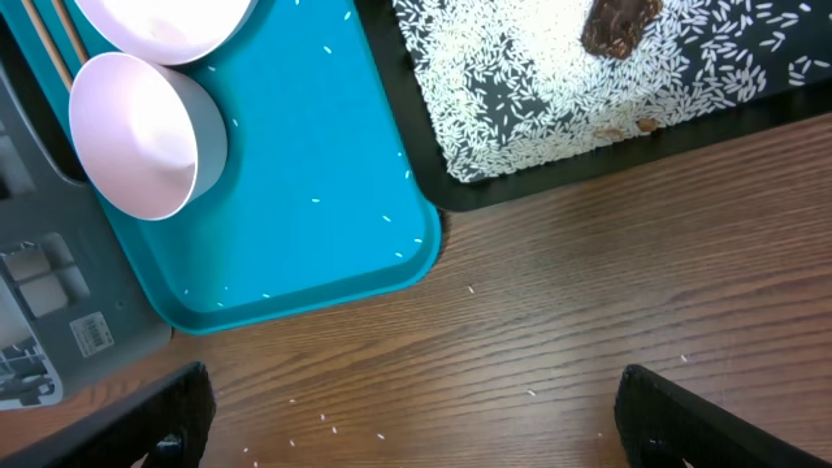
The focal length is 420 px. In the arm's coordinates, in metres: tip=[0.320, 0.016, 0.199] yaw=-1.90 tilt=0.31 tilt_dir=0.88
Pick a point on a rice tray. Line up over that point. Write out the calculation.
Rice tray: pixel (559, 176)
Going straight down, the gripper lands at: (500, 198)
Gap right in the picture ≈ 0.034 m
Gap up in the picture ≈ 0.015 m
Picture right, in the arm's axes = (cos(yaw), sin(yaw)) = (cos(-1.90), sin(-1.90)) = (-0.323, -0.946)
Picture up, in the arm's axes = (-sin(yaw), cos(yaw)) = (0.946, -0.323)
Move = gap right * picture right + gap up * picture up = 0.034 * (-0.323, -0.946) + 0.015 * (0.946, -0.323) = (0.003, -0.037) m
Target = tip + move = (0.320, 0.016) + (0.003, -0.037) = (0.323, -0.021) m
Distance to move = sqrt(0.003^2 + (-0.037)^2) = 0.037 m
Already lined up (within 0.02 m)? 0.037 >= 0.02, so no
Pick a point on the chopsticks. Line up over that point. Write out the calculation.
Chopsticks: pixel (44, 35)
Going straight down, the gripper lands at: (500, 198)
Gap right in the picture ≈ -0.383 m
Gap up in the picture ≈ 0.108 m
Picture right, in the arm's axes = (cos(yaw), sin(yaw)) = (cos(-1.90), sin(-1.90)) = (-0.323, -0.946)
Picture up, in the arm's axes = (-sin(yaw), cos(yaw)) = (0.946, -0.323)
Move = gap right * picture right + gap up * picture up = -0.383 * (-0.323, -0.946) + 0.108 * (0.946, -0.323) = (0.226, 0.327) m
Target = tip + move = (0.320, 0.016) + (0.226, 0.327) = (0.546, 0.343) m
Distance to move = sqrt(0.226^2 + 0.327^2) = 0.397 m
Already lined up (within 0.02 m)? 0.397 >= 0.02, so no
